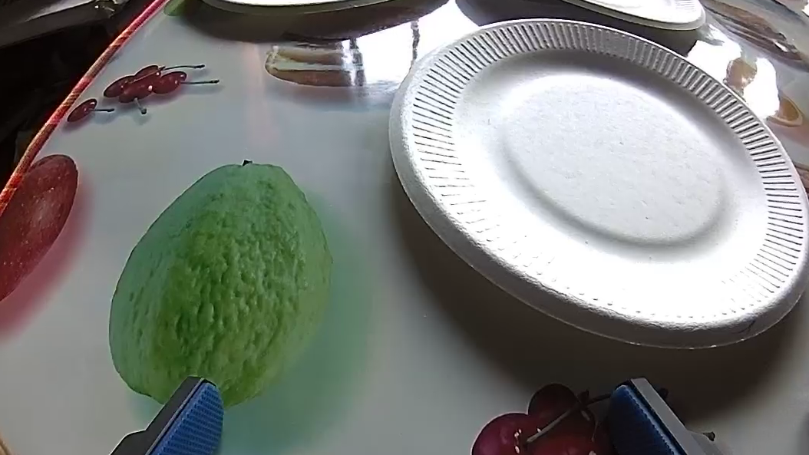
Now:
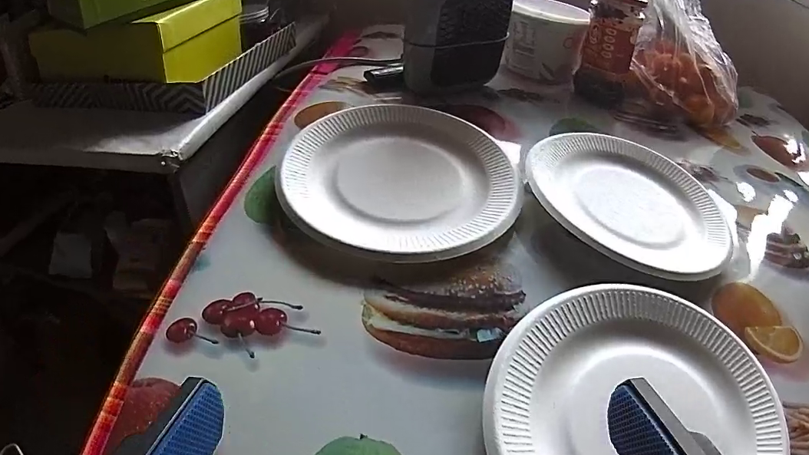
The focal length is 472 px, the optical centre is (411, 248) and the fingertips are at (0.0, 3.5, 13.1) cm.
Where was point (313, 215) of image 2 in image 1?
out of view
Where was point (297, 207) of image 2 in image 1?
out of view
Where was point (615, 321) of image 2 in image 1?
[567, 52]
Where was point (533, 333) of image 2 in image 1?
[459, 51]
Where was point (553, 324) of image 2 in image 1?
[484, 46]
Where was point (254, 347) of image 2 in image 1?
[148, 105]
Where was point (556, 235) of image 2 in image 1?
out of view
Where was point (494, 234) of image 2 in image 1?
out of view
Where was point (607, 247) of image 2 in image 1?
out of view
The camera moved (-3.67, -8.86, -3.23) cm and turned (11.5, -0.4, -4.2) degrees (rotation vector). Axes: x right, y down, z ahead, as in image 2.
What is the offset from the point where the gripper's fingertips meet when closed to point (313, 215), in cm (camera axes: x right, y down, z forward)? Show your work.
Match in image 1: out of view, so can't triangulate
Estimated depth ≈ 29.8 cm
Right of the camera = (x − centre x) × depth ÷ focal length = (313 − 411) × 29.8 ÷ 472 = -6.2 cm
Down from the camera = (y − centre y) × depth ÷ focal length = (215 − 248) × 29.8 ÷ 472 = -2.1 cm
Offset = (right, down, depth) − fingertips = (-6.2, -2.1, 29.8) − (0.0, 3.5, 13.1) = (-6.2, -5.6, 16.7) cm
Would closing now pinch that exact spot? no
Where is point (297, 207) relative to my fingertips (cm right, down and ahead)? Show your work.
Match in image 1: out of view, so can't triangulate
Estimated depth ≈ 30.0 cm
Right of the camera ≈ -7.4 cm
Down from the camera ≈ -2.7 cm
Offset = (right, down, depth) − fingertips = (-7.4, -2.7, 30.0) − (0.0, 3.5, 13.1) = (-7.4, -6.2, 16.9) cm
Would closing now pinch that exact spot? no
